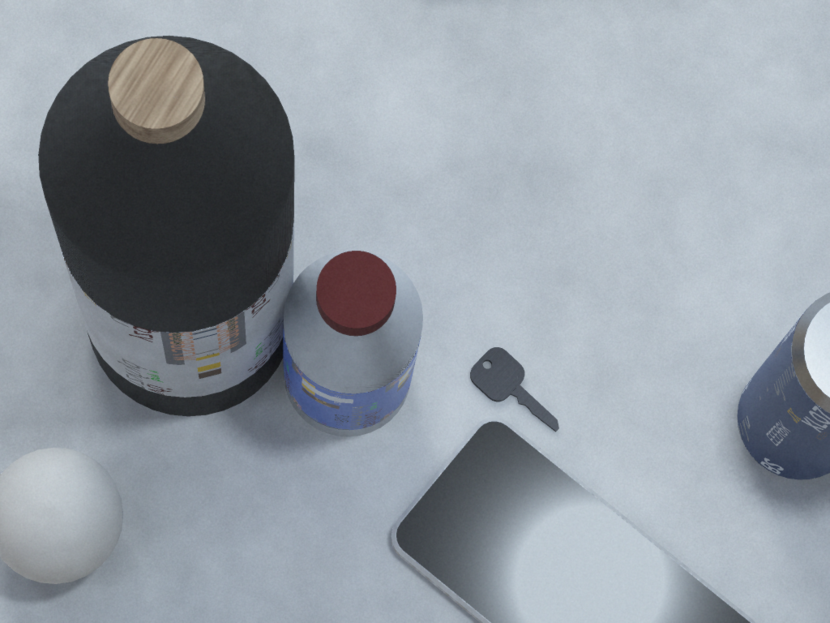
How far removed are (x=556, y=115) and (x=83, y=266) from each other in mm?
306

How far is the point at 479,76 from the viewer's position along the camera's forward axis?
1168 mm

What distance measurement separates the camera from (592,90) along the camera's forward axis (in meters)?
1.169

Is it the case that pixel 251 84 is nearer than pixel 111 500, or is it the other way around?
pixel 251 84

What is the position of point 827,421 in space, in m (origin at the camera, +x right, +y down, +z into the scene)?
(0.159, 0.042, 1.017)

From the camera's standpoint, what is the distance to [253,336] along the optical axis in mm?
1027

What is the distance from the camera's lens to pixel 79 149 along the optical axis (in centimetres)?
87.9

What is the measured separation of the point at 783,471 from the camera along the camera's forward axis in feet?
3.667

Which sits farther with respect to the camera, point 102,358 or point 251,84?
point 102,358

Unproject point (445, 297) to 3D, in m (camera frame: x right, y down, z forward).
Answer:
(0.013, -0.006, 1.144)

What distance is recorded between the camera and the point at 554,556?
1.111 m

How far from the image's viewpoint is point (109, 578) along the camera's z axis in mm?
1108

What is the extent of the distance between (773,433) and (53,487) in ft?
0.960

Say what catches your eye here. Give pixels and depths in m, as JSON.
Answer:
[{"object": "bottle", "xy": [350, 341], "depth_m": 1.006}, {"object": "key", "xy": [507, 383], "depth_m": 1.133}]

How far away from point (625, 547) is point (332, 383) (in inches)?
6.45

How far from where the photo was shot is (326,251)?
1146 mm

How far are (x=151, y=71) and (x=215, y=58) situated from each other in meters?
0.067

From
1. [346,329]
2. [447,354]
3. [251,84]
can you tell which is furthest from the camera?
[447,354]
